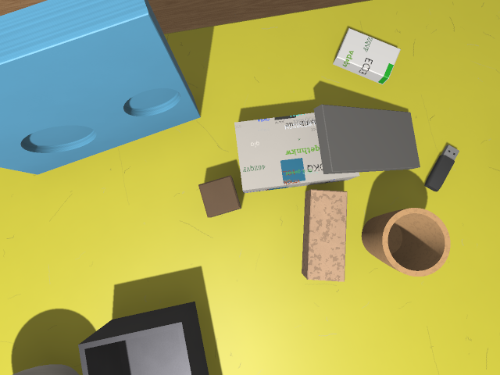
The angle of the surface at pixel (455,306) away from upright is 90 degrees.
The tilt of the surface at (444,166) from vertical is 89 degrees.
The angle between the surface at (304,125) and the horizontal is 0 degrees.
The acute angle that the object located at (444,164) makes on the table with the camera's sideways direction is 59 degrees.
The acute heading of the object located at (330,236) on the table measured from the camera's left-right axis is 87 degrees.
